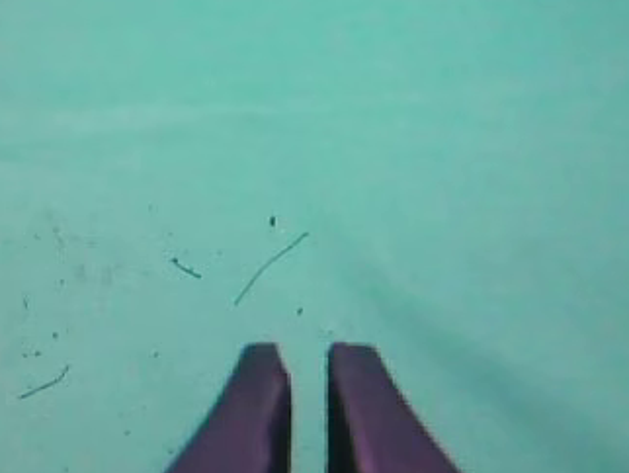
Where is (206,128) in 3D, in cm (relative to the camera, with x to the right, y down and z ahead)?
(-4.4, -4.4, 38.9)

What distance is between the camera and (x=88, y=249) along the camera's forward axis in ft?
1.124

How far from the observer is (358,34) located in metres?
0.430

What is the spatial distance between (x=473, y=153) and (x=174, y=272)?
4.74 inches

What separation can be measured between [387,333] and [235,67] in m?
0.169

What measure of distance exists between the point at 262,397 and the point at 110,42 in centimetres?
37.4

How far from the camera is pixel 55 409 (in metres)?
0.293

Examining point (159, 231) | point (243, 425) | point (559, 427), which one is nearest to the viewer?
point (243, 425)

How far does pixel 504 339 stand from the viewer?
11.65 inches

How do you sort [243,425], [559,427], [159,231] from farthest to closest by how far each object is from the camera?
1. [159,231]
2. [559,427]
3. [243,425]

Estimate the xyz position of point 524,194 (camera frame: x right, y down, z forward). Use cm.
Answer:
(7.5, -1.5, 34.2)

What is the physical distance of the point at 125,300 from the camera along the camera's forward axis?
322 mm

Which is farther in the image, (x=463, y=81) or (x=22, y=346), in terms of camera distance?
(x=463, y=81)

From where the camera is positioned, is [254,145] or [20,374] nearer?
[20,374]

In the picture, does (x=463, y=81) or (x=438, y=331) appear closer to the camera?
(x=438, y=331)

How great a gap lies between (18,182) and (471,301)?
183 mm

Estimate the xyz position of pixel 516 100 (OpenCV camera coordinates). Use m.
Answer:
(0.081, -0.055, 0.383)

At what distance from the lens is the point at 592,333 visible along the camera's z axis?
0.295 metres

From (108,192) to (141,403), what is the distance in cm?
10.3

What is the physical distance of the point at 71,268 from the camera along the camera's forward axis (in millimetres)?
336

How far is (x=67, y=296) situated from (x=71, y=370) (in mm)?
33

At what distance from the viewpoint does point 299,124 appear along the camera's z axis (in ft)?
1.260

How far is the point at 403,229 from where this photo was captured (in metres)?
0.335
